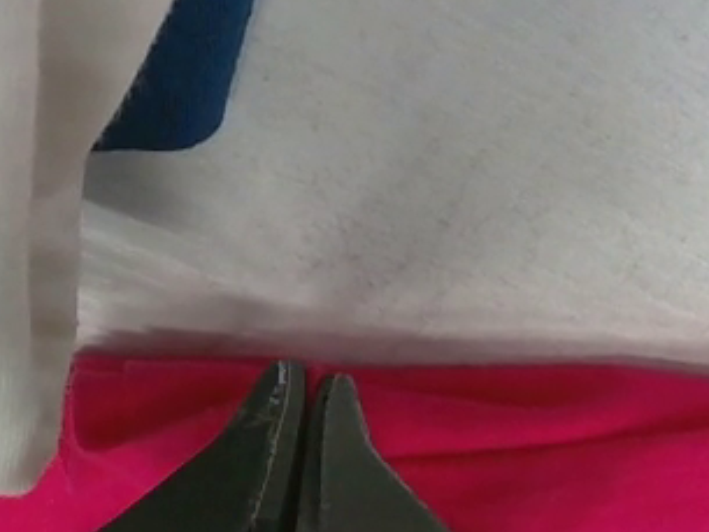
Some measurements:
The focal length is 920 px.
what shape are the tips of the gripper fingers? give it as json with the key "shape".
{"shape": "tapered"}
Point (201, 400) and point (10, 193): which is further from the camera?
point (201, 400)
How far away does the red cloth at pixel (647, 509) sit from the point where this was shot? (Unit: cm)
19.6
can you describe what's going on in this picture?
two dark gripper fingers reach in from the bottom, over a bright pinkish-red cloth. behind it is a pale surface, with something off-white hanging down the left side and a dark blue patch near the top left.
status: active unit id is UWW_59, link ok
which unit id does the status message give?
the unit id is UWW_59.
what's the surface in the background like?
it's a pale, greyish-white surface with some faint marks on it.
